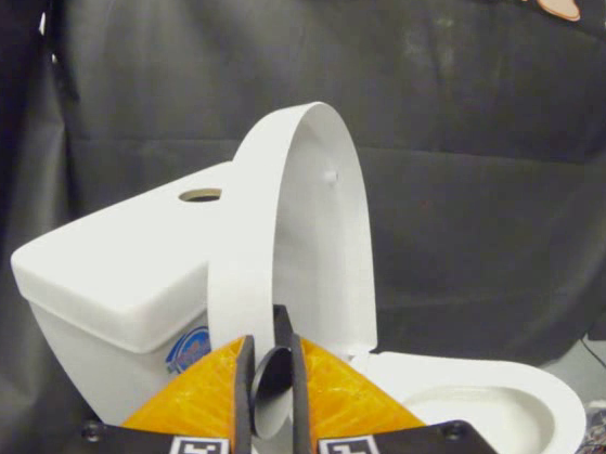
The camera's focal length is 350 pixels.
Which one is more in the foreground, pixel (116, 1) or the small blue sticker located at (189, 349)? It looks like the small blue sticker located at (189, 349) is nearer.
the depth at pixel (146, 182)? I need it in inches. That's 22.5 in.
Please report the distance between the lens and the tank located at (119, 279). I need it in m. 0.163 m or so.
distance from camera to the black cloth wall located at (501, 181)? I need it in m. I'd estimate 0.636 m.
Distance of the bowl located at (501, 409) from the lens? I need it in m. Approximately 0.399 m.
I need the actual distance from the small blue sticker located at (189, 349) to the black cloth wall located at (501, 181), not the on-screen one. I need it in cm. ~67.4 cm
